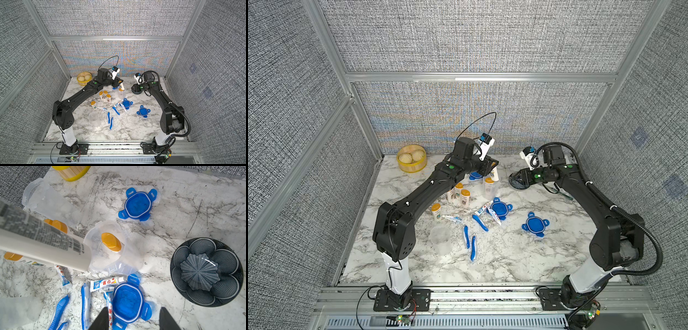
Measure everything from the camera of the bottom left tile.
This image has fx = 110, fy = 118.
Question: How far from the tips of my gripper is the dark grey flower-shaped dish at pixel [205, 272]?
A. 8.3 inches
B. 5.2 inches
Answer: A. 8.3 inches

